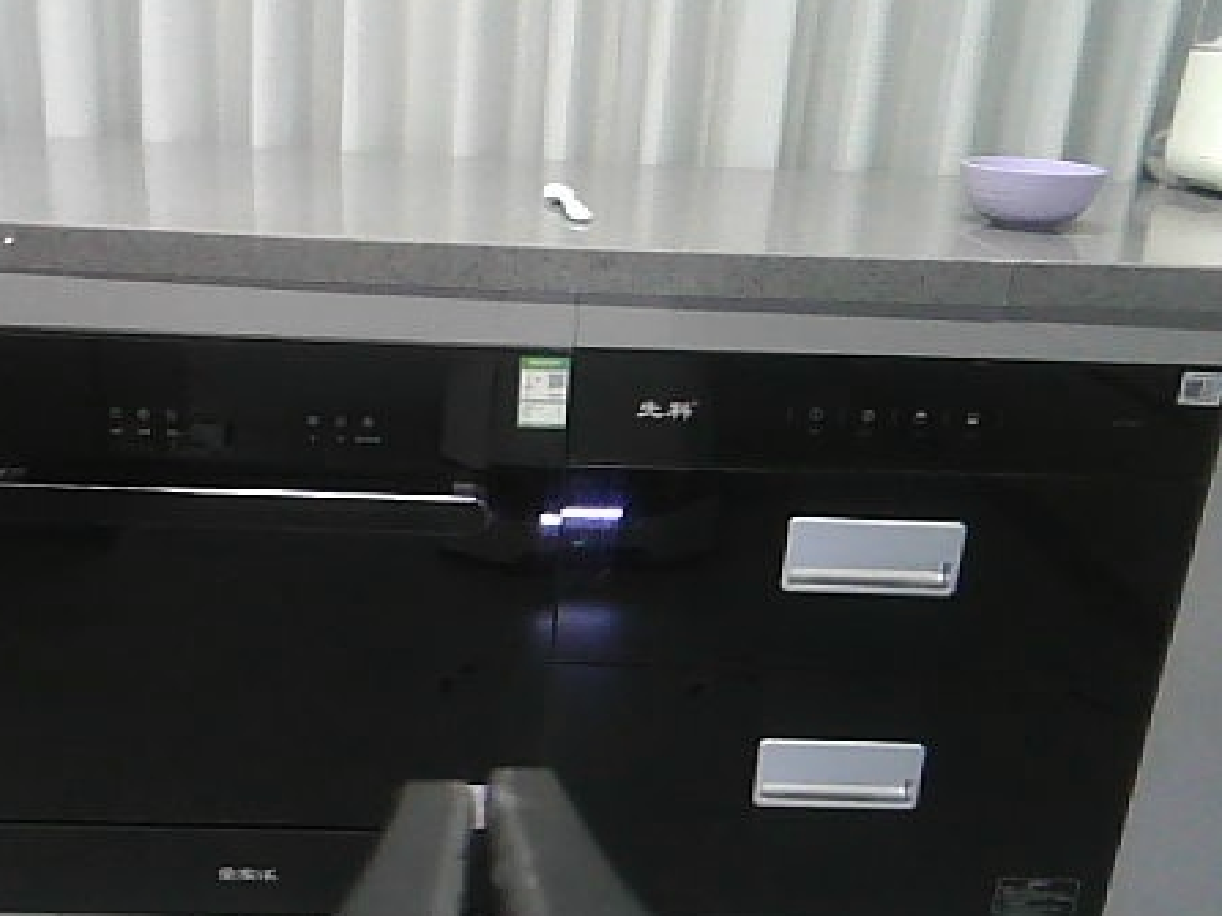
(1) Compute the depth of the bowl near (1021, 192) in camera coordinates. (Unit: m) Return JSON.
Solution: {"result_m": 1.271}
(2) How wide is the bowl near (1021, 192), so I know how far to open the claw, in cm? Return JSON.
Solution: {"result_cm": 6.3}
